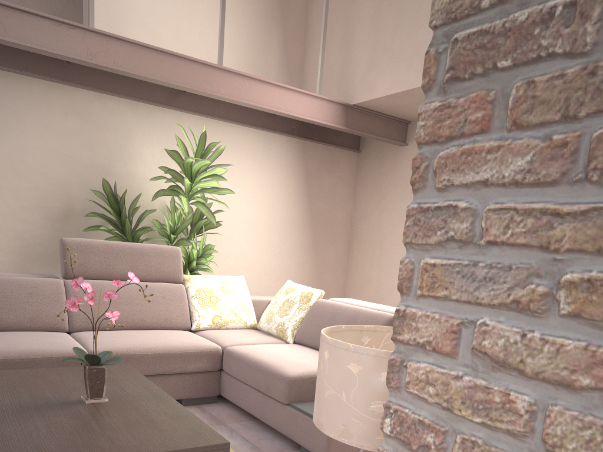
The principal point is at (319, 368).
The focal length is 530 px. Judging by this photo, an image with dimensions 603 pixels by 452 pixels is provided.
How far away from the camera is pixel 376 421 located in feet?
3.46

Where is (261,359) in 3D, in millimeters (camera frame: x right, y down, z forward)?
(-331, -52, 3021)

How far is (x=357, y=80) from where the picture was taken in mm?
4445

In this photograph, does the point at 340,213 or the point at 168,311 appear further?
the point at 340,213

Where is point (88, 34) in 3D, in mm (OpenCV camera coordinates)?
(-1448, -2090, 3337)

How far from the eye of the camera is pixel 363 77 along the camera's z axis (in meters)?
4.38

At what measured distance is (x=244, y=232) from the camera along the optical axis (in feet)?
16.4

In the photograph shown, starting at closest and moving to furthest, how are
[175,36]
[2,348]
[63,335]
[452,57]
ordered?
[452,57] → [2,348] → [63,335] → [175,36]

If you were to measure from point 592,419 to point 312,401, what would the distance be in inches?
88.0

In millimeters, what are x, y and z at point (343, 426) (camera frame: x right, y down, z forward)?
(49, 119, 1098)

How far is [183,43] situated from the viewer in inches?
174

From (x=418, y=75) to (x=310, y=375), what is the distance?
2545mm

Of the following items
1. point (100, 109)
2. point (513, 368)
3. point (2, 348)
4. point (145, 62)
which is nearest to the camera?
point (513, 368)

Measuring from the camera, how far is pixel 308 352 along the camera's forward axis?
3.25 metres

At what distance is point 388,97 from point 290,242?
64.2 inches

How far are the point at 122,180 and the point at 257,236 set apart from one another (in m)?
1.29

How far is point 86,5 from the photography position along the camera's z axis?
4.00 metres

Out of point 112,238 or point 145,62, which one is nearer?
point 145,62

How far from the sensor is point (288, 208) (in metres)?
5.21

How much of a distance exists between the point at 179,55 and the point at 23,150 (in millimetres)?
1341

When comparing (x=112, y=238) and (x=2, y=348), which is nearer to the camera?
(x=2, y=348)

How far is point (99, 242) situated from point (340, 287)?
9.31ft

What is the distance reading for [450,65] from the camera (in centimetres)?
75
